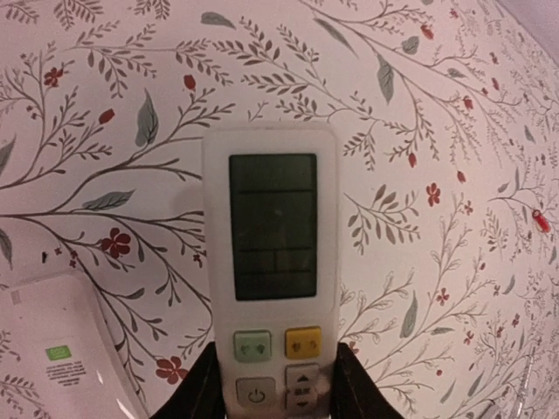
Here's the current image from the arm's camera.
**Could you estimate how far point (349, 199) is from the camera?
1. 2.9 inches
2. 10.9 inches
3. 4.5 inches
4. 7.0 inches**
4.

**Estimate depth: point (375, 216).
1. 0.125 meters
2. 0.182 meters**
2.

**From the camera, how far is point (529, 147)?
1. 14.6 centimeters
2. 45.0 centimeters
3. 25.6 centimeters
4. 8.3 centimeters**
3.

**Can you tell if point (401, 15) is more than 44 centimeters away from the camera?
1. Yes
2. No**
2.

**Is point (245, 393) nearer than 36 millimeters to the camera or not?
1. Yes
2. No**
2.

